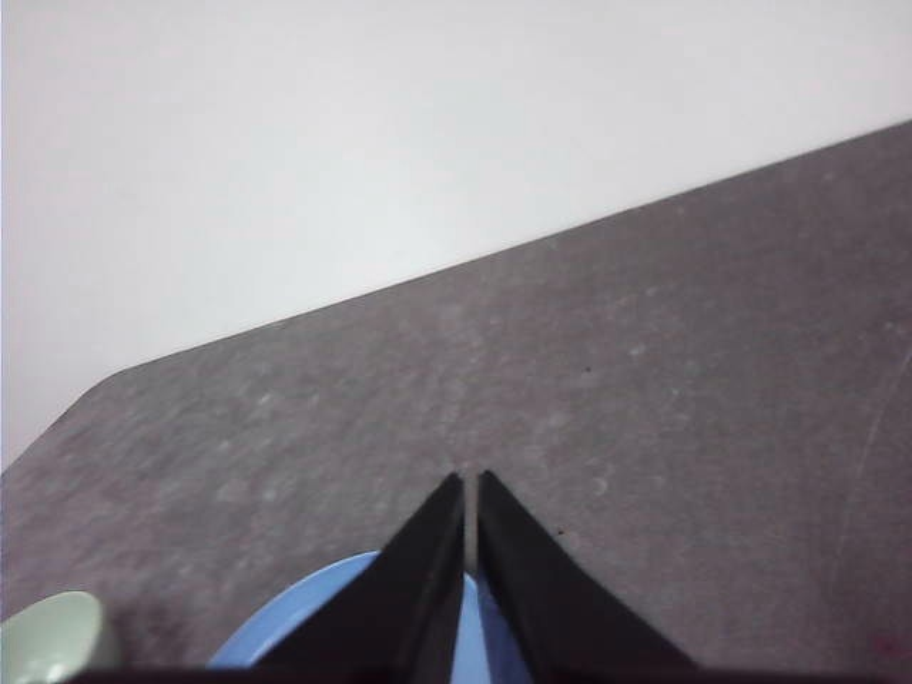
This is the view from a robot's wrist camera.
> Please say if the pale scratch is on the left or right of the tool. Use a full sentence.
From the hand's current position, the pale scratch is to the right.
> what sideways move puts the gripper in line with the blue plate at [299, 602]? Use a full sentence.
Centering the tool tip on the blue plate calls for a sideways translation of 103 millimeters to the left.
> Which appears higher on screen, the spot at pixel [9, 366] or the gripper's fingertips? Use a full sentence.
The spot at pixel [9, 366] is higher in the picture.
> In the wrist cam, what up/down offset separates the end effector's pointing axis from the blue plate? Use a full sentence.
From the hand camera's perspective, the blue plate is offset from the gripper centerline by 221 millimeters down.
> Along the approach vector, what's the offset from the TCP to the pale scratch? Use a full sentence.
The along-axis distance from the fingertips to the pale scratch works out to 168 millimeters.
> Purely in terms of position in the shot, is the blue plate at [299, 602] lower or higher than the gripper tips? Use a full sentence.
In the shot, the blue plate at [299, 602] appears lower than the gripper tips.
